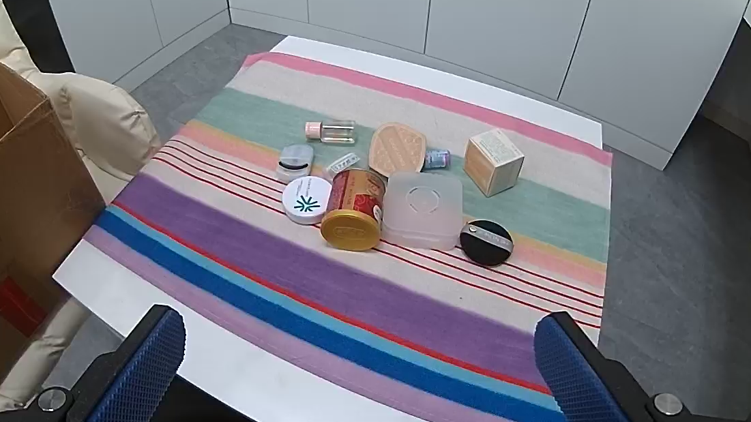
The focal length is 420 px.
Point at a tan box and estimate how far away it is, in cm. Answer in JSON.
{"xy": [493, 162], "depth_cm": 42.5}
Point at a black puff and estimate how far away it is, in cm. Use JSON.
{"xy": [483, 249], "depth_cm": 39.9}
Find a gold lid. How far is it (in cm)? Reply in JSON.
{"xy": [351, 232], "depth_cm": 39.0}
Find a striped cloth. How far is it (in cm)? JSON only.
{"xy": [287, 266], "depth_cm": 39.9}
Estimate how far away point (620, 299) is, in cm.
85.0
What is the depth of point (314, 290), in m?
0.384
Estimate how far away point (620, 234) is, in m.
0.973
